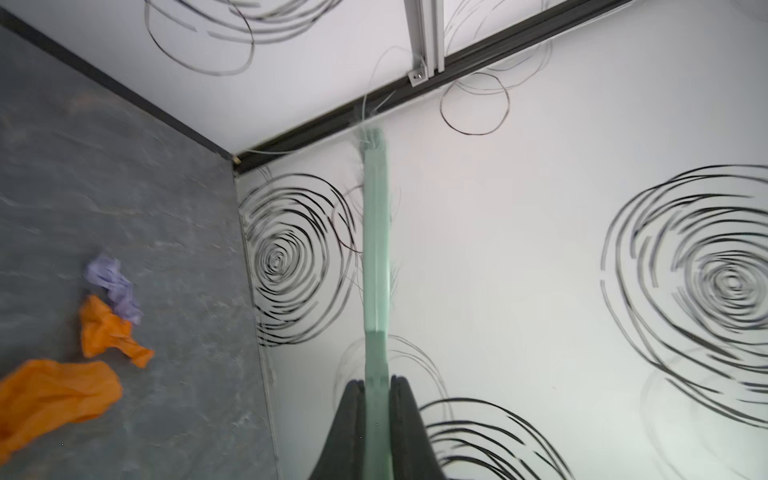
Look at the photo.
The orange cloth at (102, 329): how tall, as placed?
~2.2 cm

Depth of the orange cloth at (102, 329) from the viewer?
~23.6 cm

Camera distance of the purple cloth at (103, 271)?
~26.5 cm

